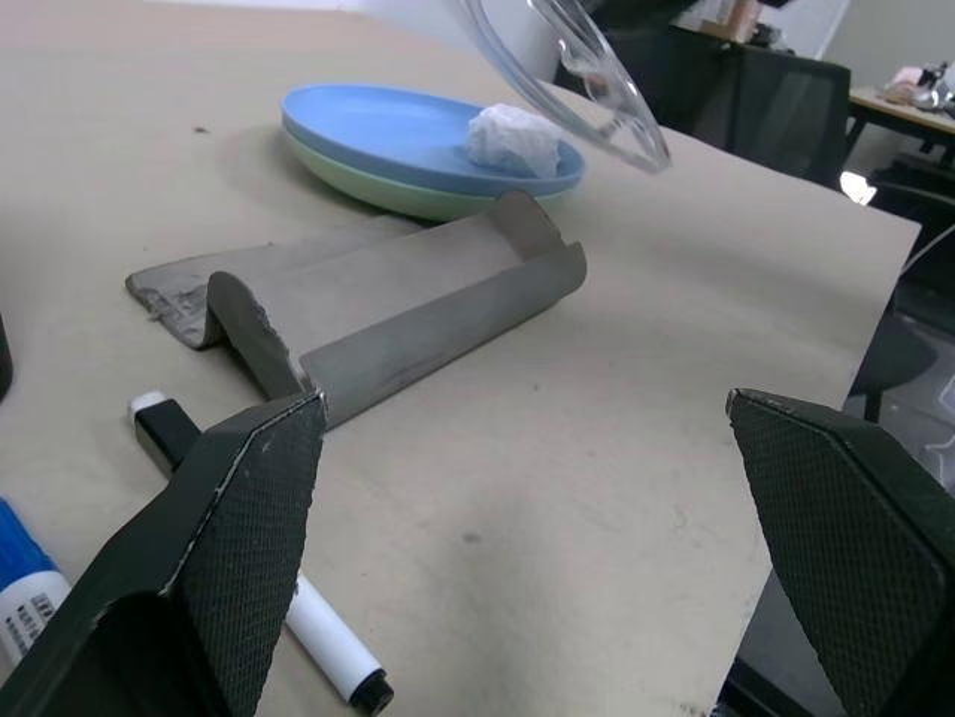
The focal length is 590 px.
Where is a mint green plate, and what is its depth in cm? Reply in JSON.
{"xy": [391, 188], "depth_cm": 27.3}
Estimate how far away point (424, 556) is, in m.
0.14
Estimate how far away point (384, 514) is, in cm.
15.0
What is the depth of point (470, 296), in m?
0.21
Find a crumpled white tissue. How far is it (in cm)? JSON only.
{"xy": [512, 141], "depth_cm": 32.7}
